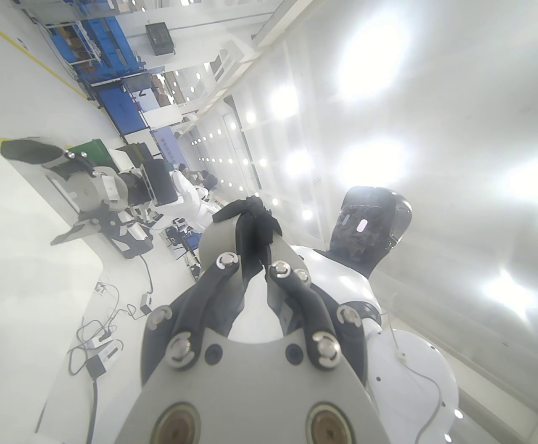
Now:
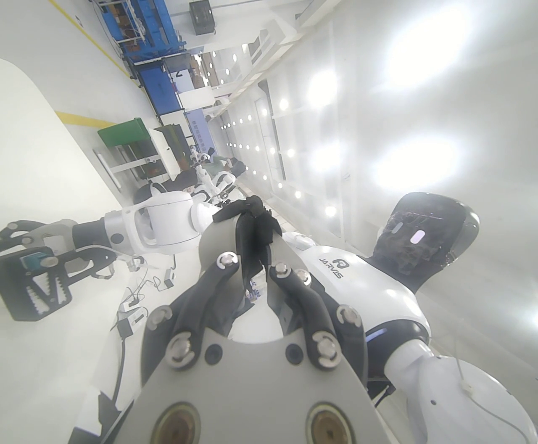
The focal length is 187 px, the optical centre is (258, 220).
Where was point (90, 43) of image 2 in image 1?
[38, 66]
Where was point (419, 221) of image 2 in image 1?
[361, 211]
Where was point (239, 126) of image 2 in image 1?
[210, 141]
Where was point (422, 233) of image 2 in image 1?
[365, 221]
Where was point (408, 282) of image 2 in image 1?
[360, 267]
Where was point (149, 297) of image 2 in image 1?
[123, 327]
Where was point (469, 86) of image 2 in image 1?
[407, 93]
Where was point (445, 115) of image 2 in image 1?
[392, 119]
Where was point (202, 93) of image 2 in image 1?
[168, 110]
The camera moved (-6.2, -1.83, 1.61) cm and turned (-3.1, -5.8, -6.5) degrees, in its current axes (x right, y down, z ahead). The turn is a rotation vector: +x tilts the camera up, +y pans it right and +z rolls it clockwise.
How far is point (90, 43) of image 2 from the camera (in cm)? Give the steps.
Match in image 1: (38, 66)
Lens distortion: small
With the camera's turn undone = (38, 66) rotated by (3.1, 5.8, 6.5) degrees = (87, 43)
Shift in x = 87 - 90 = -3 px, too small to triangulate
Estimated depth ≈ 329.7 cm
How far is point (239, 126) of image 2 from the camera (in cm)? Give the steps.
Match in image 1: (210, 141)
Lens distortion: small
With the camera's turn undone = (210, 141) rotated by (3.1, 5.8, 6.5) degrees = (239, 126)
Shift in x = 239 - 239 = 0 px, too small to triangulate
Estimated depth ≈ 1086.1 cm
